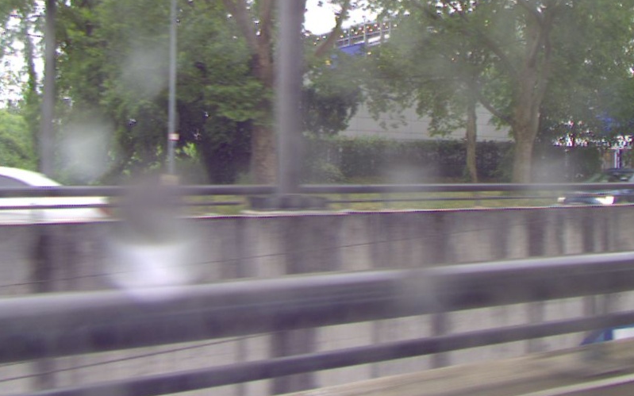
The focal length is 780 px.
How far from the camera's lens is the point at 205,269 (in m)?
10.6

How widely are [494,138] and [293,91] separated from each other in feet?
166

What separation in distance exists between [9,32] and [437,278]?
167 feet

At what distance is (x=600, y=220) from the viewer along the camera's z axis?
1544 centimetres

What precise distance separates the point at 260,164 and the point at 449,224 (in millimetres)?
14529

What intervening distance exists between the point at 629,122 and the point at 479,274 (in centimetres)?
3964

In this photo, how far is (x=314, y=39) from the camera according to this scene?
34482 millimetres

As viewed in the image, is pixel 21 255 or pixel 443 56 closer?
pixel 21 255

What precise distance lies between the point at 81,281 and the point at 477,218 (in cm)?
687

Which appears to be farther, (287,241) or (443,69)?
(443,69)

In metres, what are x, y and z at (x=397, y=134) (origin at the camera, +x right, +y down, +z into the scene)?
(5.39, -4.19, 53.87)

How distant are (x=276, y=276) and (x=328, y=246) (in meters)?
0.95

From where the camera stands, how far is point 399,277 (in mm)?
12599

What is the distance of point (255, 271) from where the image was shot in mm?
10671

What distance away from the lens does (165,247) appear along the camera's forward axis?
10.2 m

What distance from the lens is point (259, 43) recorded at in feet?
89.2

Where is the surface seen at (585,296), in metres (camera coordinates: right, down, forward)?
(4.98, 1.73, 15.17)

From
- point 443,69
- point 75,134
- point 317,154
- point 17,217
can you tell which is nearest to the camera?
point 17,217

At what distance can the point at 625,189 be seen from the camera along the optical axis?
53.2 feet

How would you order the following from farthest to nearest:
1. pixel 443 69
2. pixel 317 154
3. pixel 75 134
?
pixel 317 154 > pixel 75 134 > pixel 443 69

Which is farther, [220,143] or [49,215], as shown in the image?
[220,143]

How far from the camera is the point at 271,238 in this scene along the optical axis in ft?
35.6

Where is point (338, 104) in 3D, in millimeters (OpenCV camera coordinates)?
(1122, -4988, 43127)
